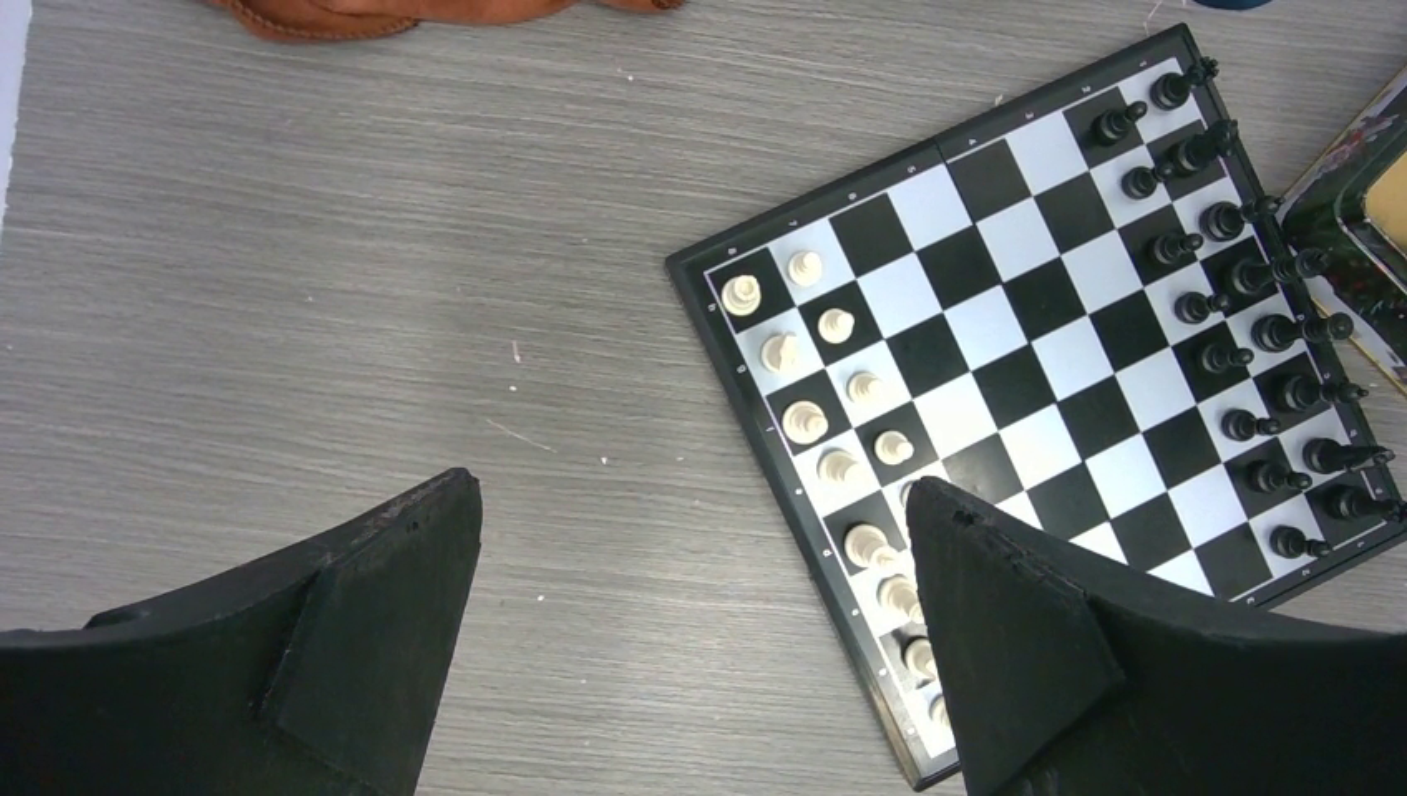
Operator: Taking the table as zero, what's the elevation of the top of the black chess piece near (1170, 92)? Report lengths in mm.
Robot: 41 mm.
